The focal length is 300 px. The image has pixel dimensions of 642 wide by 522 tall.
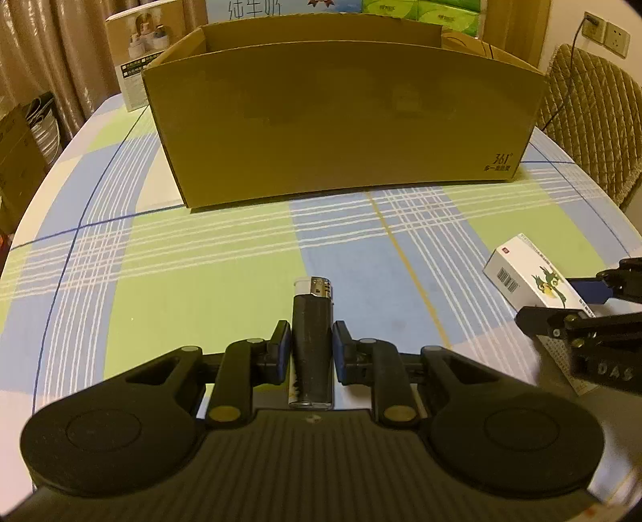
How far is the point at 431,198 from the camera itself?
0.831ft

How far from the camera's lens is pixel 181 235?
0.747ft

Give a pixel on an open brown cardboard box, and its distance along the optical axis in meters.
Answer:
(344, 120), 0.199 meters

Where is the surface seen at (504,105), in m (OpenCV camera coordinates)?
(0.165, -0.130, 0.195)

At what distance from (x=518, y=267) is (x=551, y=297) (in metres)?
0.033

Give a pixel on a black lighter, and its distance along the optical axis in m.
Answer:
[312, 341], 0.151 m

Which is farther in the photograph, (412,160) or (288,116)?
(412,160)

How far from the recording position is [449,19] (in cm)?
41.1

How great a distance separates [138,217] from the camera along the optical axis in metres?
0.242

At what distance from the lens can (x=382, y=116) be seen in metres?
0.200

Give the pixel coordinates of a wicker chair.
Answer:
(593, 120)

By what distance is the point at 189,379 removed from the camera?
7.8 cm

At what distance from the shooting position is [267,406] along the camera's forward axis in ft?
0.461

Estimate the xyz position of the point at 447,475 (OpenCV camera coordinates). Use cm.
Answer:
(2.4, 4.0, 4.0)

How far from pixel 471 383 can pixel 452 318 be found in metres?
0.111

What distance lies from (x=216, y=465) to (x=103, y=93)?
5.425 ft

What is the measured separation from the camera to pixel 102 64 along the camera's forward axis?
93.7cm

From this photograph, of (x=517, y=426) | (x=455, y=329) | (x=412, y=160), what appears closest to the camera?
(x=517, y=426)

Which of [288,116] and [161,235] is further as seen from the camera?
[161,235]

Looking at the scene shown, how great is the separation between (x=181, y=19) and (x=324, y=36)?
0.830 feet
